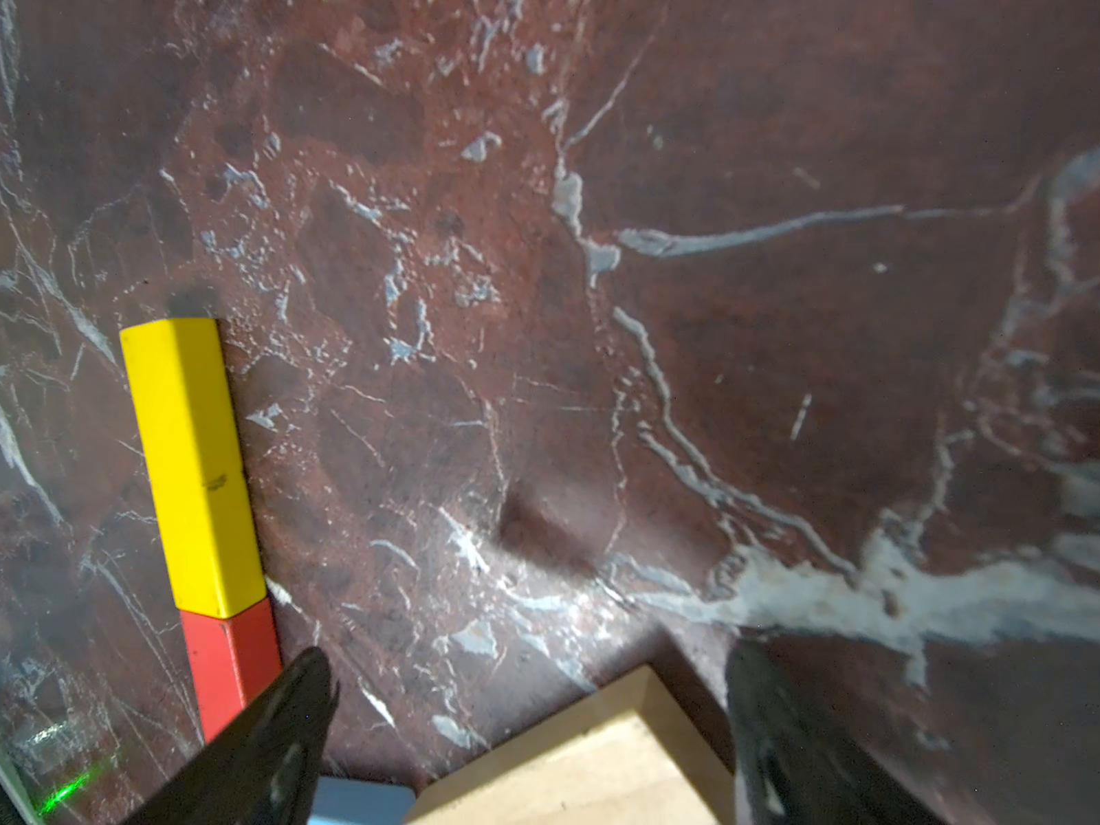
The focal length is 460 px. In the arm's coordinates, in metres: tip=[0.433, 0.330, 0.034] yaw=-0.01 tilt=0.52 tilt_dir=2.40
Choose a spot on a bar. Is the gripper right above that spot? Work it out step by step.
Bar: pixel (592, 758)
Where the gripper would land: (561, 617)
Error right in the picture ~ 0.012 m
Error up in the picture ~ -0.020 m
Picture right, in the arm's axes = (cos(yaw), sin(yaw)) = (cos(-0.01), sin(-0.01)) = (1.000, -0.010)
Picture up, in the arm's axes = (-sin(yaw), cos(yaw)) = (0.010, 1.000)
Move = error right * picture right + error up * picture up = 0.012 * (1.000, -0.010) + (-0.020) * (0.010, 1.000) = (0.012, -0.020) m
Target = tip + move = (0.433, 0.330) + (0.012, -0.020) = (0.445, 0.310) m
Length of the move = sqrt(0.012**2 + (-0.020)**2) = 0.023 m
Lined up (within 0.02 m)? 0.023 >= 0.02, so no
